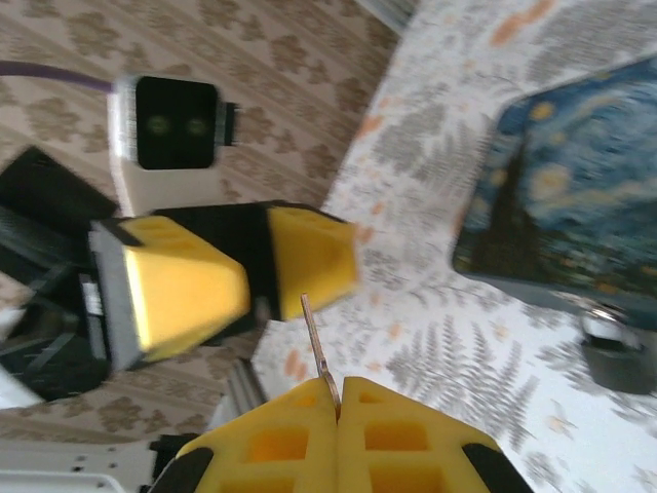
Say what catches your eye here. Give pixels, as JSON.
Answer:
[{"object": "key", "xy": [316, 344]}, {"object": "cable", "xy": [51, 72]}]

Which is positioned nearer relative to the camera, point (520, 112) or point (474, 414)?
point (520, 112)

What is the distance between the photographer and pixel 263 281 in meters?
0.205

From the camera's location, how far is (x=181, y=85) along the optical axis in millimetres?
181

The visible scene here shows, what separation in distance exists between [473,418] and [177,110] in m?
0.280

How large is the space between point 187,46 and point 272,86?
15.1 centimetres

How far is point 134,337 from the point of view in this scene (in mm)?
130

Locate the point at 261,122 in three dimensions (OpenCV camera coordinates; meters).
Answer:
(-0.126, -0.220, 0.715)

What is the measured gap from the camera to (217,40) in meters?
0.665

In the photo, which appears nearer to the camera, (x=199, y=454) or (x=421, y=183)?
(x=199, y=454)

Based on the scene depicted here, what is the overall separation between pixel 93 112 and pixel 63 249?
0.497 metres

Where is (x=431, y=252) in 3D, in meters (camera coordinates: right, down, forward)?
(0.102, 0.006, 0.407)

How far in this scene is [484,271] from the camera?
9.44 inches

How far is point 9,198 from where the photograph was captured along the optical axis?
0.206 metres

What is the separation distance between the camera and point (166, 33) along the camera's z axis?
63.6 cm

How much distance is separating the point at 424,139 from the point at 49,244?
41.8 centimetres

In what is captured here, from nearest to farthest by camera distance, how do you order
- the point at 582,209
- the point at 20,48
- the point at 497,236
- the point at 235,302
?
1. the point at 235,302
2. the point at 582,209
3. the point at 497,236
4. the point at 20,48

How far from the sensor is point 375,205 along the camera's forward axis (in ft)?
1.788
